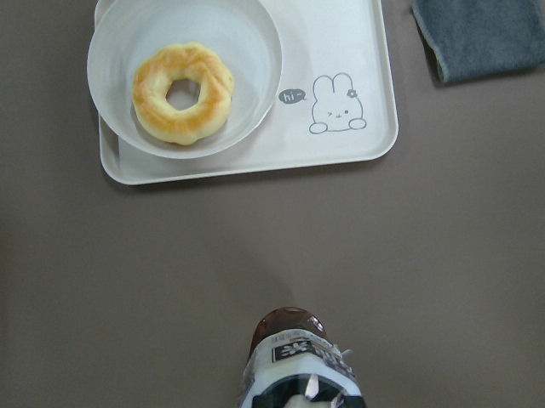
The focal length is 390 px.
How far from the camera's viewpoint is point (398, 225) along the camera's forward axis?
0.402 m

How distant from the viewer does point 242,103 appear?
416 millimetres

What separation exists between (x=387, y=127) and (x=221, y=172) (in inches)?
7.04

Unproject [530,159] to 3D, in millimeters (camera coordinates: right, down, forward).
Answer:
(266, -45, 407)

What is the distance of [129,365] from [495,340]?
36.3 cm

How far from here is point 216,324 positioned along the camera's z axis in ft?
1.293

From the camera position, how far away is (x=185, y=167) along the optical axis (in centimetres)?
41.2

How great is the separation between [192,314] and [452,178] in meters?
0.300

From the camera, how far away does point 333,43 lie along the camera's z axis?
42.6cm

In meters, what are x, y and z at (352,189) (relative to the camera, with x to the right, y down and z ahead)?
(0.082, -0.013, 0.408)

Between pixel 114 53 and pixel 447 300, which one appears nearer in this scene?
pixel 447 300

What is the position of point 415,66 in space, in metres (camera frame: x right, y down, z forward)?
(0.153, -0.146, 0.422)

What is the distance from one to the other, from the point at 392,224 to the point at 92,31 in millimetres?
389

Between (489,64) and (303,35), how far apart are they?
0.196 m

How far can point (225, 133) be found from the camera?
1.350 feet

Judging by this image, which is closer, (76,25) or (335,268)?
(335,268)

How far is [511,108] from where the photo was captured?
414 mm

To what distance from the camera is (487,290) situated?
39.2 centimetres

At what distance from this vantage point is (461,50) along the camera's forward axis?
1.346ft

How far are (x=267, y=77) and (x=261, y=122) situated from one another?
0.048 meters
